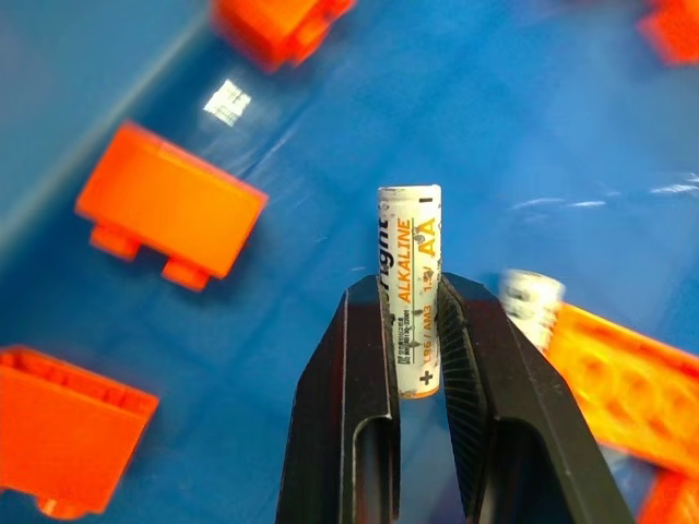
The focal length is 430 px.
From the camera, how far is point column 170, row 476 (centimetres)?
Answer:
10.1
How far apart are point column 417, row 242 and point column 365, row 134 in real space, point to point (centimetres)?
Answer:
4.2
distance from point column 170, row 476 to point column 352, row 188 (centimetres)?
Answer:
8.4
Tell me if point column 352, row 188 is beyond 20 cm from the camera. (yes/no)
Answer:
no
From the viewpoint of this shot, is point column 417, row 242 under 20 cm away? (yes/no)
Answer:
yes
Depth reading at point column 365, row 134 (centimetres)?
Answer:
11.9
